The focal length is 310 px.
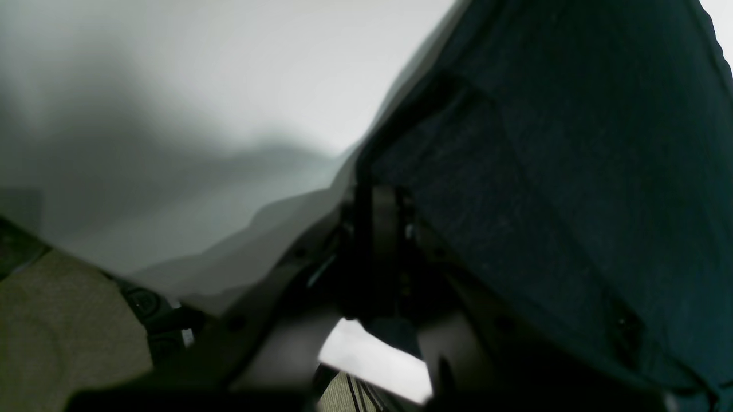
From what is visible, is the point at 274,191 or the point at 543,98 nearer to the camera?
the point at 274,191

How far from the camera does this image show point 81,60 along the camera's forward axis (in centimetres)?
9.5

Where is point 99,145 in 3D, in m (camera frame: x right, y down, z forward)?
(-0.088, -0.021, 0.099)

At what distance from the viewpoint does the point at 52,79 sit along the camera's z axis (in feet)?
0.303

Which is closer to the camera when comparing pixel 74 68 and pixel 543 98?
pixel 74 68

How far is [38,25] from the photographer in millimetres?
90

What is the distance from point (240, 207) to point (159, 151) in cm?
3.2

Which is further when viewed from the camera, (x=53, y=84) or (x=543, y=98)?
(x=543, y=98)

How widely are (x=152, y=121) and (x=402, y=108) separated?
94 mm

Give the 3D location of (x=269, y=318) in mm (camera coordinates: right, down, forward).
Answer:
(-21, 22, 62)

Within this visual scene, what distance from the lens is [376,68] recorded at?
130 mm

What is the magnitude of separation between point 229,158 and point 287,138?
0.86 inches

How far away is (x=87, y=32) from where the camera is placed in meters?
0.095

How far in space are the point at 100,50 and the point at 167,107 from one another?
2.4 cm

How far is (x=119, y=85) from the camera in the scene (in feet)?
0.325

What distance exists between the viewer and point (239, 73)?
0.111 meters

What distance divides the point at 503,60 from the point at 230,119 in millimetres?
133

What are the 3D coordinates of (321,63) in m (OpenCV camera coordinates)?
(-0.020, -0.057, 0.121)

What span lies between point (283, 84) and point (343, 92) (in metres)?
0.023

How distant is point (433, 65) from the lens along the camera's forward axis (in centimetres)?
14.3

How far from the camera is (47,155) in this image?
0.310 feet
